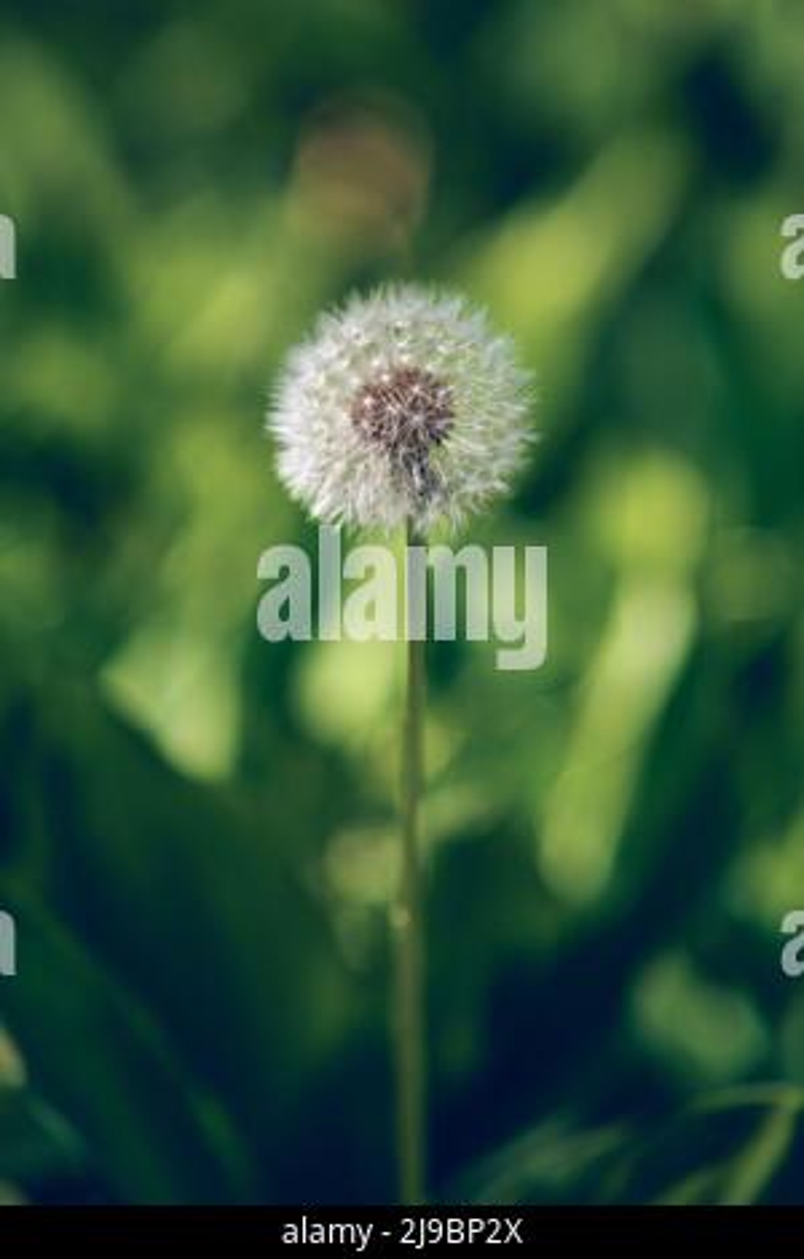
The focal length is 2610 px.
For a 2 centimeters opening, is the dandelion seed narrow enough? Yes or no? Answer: no
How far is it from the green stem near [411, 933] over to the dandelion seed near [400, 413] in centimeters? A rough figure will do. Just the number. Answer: 9
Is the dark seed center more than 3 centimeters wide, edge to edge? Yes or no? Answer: no
